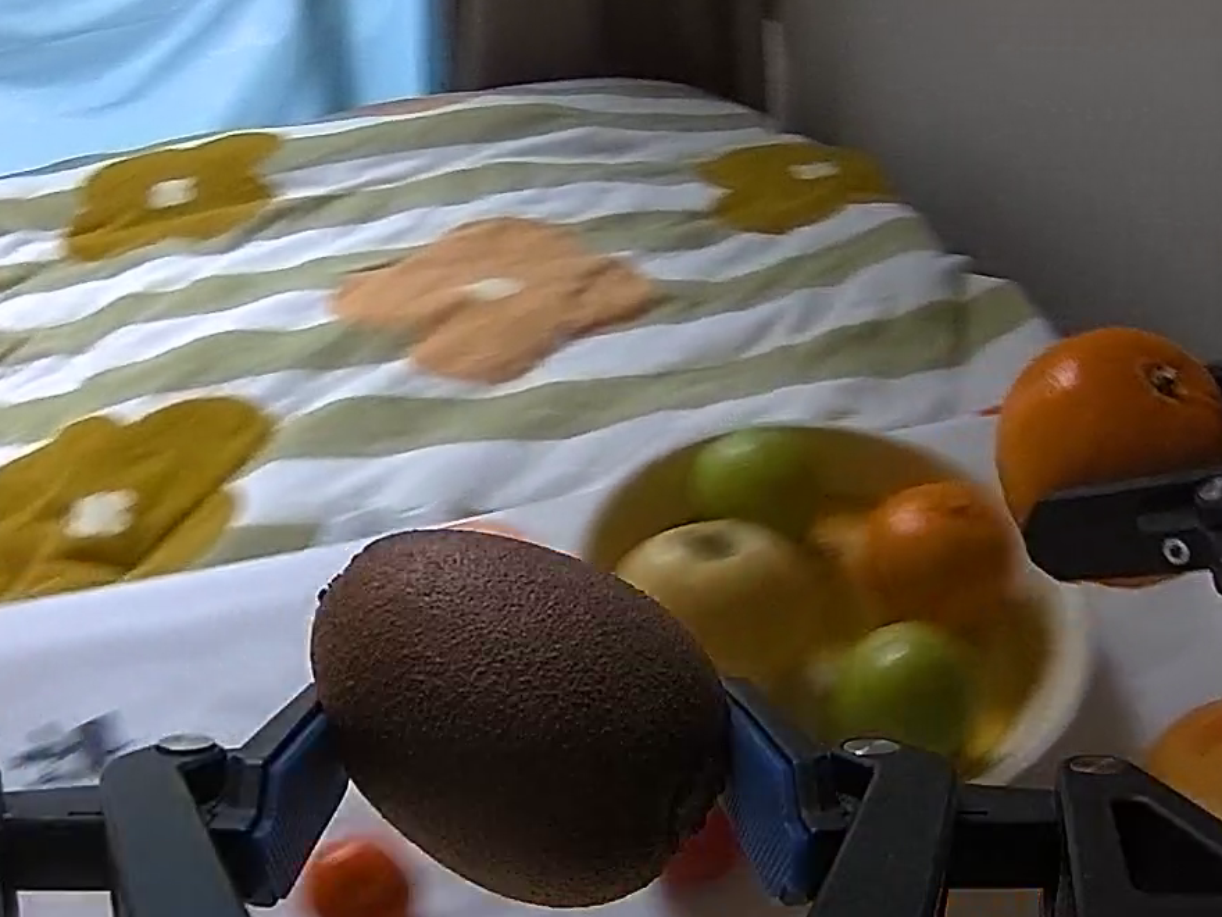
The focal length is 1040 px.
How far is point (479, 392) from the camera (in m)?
0.842
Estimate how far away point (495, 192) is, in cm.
111.9
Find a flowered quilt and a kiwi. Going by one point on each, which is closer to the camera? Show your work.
Flowered quilt: pixel (220, 349), depth ~ 90.0 cm
Kiwi: pixel (521, 712), depth ~ 12.3 cm
Compare the depths: 12.3 < 90.0
Closer to the camera: kiwi
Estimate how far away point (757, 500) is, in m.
0.399
